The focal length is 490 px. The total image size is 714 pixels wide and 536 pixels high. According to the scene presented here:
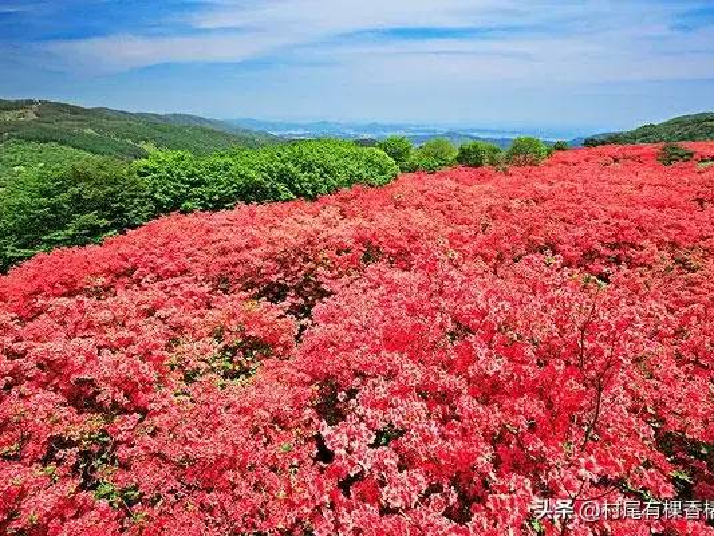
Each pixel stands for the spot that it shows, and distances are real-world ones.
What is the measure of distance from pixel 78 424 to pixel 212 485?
257cm

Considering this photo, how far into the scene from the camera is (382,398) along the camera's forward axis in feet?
18.8

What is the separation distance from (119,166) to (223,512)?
78.8 feet

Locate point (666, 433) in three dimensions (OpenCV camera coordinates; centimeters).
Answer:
(378, 202, 604)

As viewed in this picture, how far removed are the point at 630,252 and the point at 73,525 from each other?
38.6 feet

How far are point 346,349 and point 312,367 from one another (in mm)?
573

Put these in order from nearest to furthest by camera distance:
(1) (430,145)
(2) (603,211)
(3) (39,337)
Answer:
(3) (39,337) < (2) (603,211) < (1) (430,145)

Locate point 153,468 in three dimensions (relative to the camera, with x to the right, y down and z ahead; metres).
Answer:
(-2.52, 2.48, 6.12)

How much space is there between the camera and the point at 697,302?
8.96 m

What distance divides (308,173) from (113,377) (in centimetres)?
2151

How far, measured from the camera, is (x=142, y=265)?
1302 centimetres

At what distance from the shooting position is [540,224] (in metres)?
13.1

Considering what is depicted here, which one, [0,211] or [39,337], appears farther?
[0,211]

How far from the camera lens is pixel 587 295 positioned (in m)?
6.93

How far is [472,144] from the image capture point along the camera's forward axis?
52.9 meters

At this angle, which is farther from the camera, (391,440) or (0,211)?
(0,211)

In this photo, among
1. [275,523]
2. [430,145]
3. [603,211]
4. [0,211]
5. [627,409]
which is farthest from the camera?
[430,145]

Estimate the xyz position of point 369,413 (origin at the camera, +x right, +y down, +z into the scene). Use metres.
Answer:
(0.13, 1.62, 5.50)

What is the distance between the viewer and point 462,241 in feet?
41.3

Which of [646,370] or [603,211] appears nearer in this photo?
[646,370]

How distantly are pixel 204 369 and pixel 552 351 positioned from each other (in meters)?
5.88

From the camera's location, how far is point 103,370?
759cm

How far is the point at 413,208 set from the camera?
1612 centimetres
